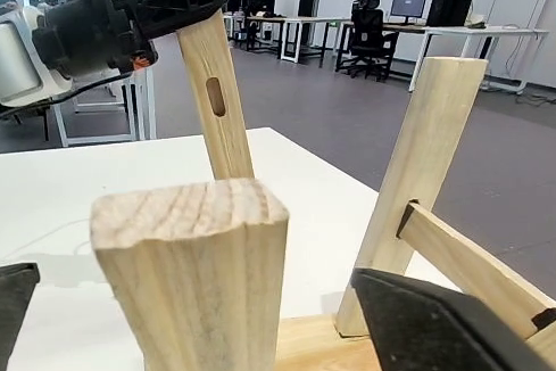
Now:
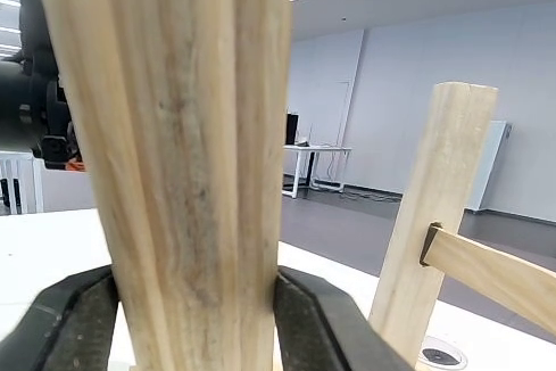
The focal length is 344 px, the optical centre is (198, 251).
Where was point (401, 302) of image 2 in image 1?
hidden
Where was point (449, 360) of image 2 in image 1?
hidden
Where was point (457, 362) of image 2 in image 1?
hidden
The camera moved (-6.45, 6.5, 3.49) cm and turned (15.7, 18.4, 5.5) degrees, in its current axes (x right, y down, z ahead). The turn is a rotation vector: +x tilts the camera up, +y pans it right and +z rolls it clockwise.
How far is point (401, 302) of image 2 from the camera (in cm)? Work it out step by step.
Match in image 1: hidden, so can't triangulate
Estimated depth ≈ 24.9 cm
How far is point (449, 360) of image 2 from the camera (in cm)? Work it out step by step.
Match in image 1: hidden, so can't triangulate
Estimated depth ≈ 30.0 cm
